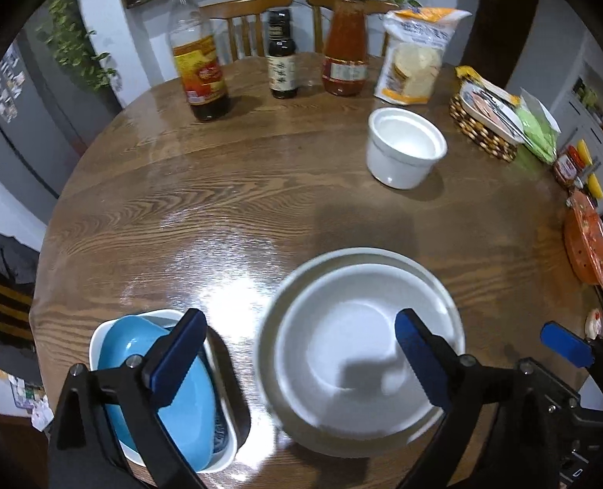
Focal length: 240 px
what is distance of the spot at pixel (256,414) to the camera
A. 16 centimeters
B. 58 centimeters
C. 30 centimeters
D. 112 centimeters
A.
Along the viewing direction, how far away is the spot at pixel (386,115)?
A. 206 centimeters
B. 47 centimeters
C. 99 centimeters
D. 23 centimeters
D.
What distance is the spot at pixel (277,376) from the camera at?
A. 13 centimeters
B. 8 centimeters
A.
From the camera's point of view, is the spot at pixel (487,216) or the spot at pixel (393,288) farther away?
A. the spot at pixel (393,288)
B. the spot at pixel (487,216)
B.
